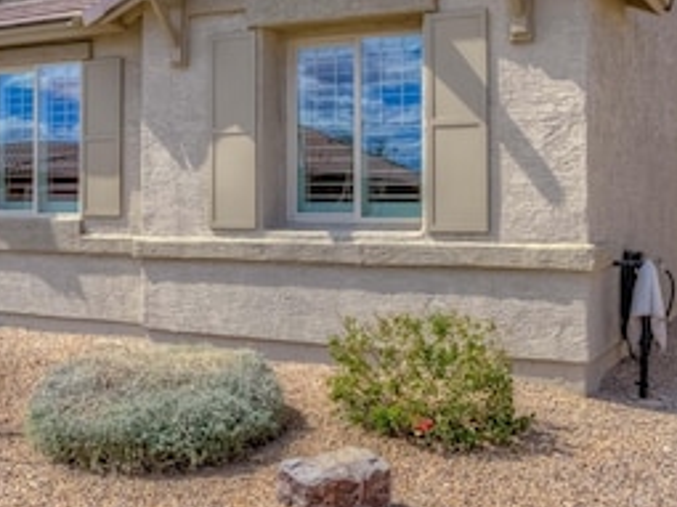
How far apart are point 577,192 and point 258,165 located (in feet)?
8.47

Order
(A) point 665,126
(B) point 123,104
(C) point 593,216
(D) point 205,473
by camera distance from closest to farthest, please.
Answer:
(D) point 205,473, (C) point 593,216, (B) point 123,104, (A) point 665,126

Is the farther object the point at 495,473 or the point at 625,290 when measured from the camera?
the point at 625,290

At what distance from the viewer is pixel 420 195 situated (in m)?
8.43

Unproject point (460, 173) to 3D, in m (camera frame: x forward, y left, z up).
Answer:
(8.08, -0.93, 0.65)

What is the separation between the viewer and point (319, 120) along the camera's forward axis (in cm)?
879

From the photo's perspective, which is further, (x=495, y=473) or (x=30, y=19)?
(x=30, y=19)

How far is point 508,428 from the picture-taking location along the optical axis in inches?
266

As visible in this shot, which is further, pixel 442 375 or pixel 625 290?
pixel 625 290

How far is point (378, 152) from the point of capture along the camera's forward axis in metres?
8.57

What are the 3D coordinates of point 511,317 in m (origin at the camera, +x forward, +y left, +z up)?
(8.09, -1.28, -0.46)

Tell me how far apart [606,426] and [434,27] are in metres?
3.22

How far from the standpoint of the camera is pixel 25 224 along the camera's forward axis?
32.5 feet

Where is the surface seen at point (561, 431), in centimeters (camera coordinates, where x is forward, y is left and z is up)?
(715, -143, -115)

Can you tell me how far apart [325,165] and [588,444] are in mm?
3220

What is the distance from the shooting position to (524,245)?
26.2ft

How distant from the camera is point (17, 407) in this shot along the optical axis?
7.20 metres

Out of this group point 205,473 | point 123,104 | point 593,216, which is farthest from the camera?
point 123,104

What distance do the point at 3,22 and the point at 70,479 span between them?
18.9 ft

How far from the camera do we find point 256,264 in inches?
346

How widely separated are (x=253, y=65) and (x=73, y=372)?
129 inches

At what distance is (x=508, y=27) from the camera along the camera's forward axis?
26.1 ft

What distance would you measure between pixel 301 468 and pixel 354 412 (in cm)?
131
